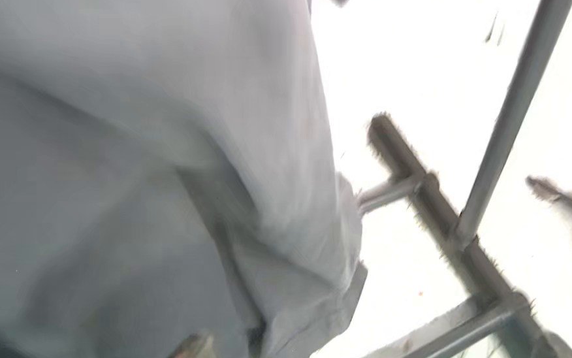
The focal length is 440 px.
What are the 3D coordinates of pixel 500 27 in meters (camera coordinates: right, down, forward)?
(0.363, -0.241, 0.668)

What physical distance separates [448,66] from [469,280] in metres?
0.350

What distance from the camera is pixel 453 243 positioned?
0.458 m

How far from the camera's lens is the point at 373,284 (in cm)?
45.1

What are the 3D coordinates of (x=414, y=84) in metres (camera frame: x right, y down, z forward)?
(0.195, -0.134, 0.633)

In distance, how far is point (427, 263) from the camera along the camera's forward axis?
1.497ft

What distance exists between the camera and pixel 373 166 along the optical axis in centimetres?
54.1

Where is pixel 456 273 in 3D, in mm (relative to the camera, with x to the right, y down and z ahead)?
(177, 92, 446)

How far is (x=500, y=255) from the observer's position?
452 mm

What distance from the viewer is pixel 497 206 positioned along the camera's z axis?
48.7cm

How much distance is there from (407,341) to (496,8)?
1.677 ft

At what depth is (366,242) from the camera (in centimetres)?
47.9

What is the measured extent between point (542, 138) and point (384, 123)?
22.2 cm

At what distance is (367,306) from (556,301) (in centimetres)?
19.1

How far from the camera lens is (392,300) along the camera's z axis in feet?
1.439

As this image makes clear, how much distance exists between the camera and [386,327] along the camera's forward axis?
1.390 ft
